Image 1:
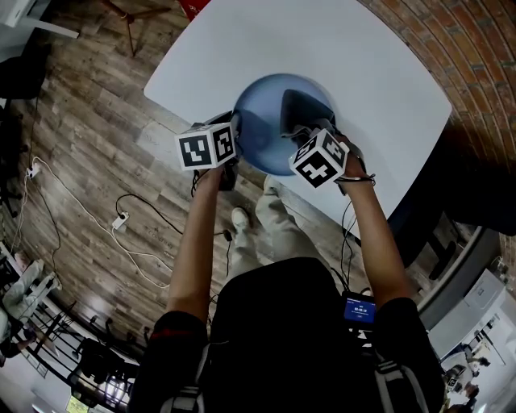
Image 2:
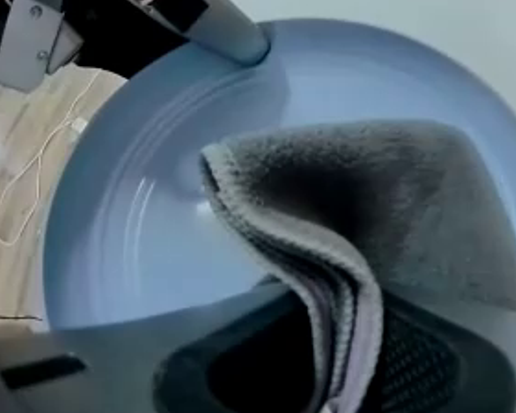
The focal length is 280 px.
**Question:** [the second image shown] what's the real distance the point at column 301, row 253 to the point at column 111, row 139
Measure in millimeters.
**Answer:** About 129mm.

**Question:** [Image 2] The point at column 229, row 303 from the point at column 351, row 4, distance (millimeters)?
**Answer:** About 271mm.

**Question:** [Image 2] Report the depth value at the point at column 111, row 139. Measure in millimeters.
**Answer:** About 156mm.

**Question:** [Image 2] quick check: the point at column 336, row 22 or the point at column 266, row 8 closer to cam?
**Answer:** The point at column 336, row 22.

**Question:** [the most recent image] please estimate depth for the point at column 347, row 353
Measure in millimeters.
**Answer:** About 89mm.

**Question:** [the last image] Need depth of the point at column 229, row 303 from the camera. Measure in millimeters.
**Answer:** About 91mm.

